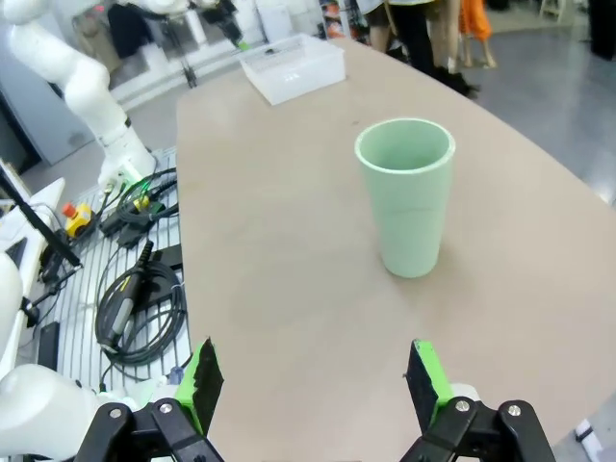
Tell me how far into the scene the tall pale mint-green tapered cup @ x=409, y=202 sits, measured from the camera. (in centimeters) It's roughly 28.9 cm from the lens.
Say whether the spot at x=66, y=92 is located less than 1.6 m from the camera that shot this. Yes
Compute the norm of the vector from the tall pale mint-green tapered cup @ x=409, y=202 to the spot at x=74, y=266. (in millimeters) Close to 700 mm.
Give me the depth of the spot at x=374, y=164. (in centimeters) Its depth is about 33.0 cm.
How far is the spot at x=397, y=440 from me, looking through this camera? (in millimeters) Somewhere near 274 mm.
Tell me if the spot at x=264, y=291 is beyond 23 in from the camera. No
